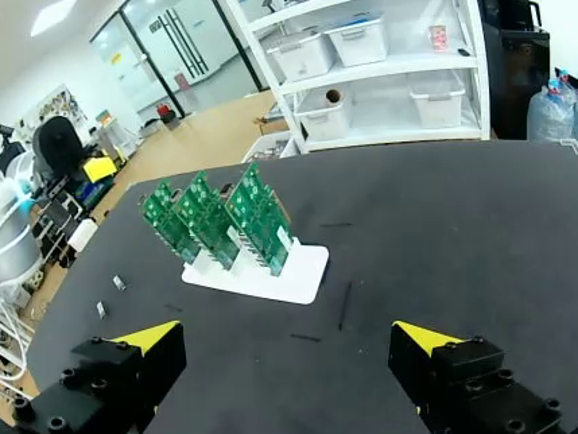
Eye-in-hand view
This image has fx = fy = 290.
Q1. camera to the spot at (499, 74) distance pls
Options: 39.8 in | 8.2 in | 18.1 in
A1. 39.8 in

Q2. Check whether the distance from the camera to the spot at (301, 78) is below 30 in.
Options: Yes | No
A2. No

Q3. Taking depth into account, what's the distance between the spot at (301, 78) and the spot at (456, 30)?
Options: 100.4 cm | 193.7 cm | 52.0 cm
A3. 100.4 cm

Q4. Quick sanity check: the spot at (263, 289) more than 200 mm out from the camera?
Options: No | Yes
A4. Yes

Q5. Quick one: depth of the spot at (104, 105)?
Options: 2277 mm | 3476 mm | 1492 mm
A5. 3476 mm

